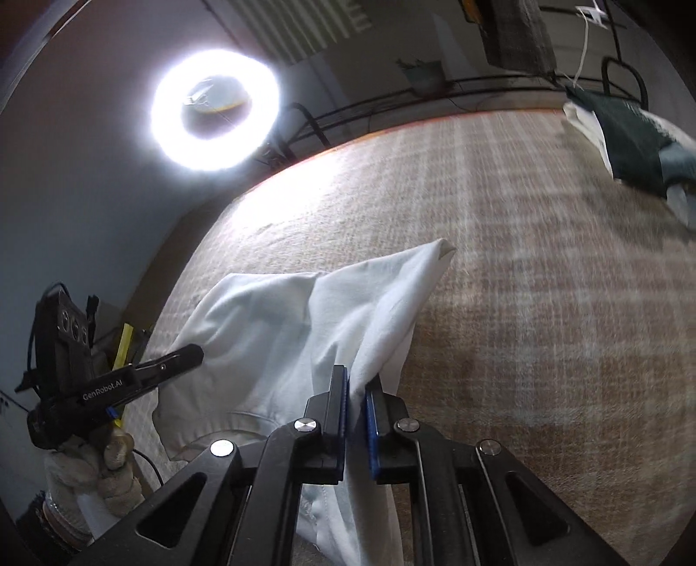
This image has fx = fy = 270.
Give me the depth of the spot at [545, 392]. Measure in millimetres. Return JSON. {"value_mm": 121}
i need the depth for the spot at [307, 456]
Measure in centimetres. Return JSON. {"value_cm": 6.9}
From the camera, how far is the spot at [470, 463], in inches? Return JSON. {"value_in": 2.4}
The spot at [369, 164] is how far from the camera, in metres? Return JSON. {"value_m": 0.354}
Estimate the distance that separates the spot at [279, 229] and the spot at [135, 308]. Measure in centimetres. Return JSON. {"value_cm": 216.5}
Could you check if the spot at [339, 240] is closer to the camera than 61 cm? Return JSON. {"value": true}
